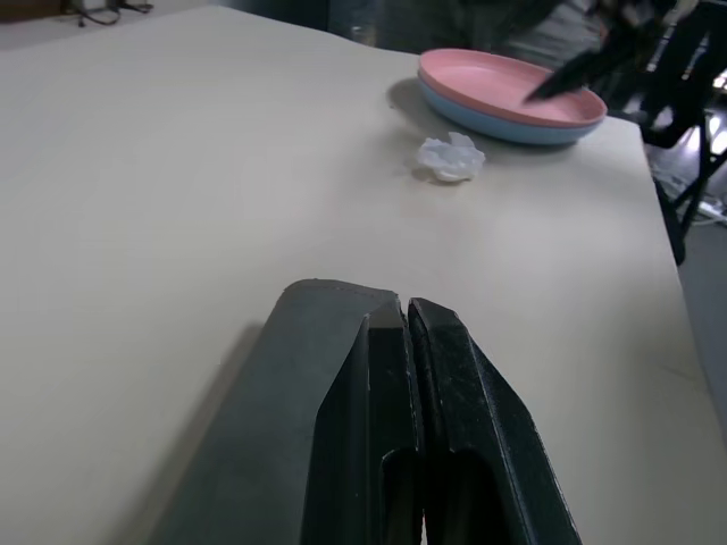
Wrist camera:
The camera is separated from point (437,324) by 0.077 m.
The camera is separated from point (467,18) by 0.759 m.
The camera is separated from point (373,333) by 0.076 m.
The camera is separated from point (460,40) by 0.780 m.
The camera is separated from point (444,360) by 0.070 m.
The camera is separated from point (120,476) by 0.155 m.
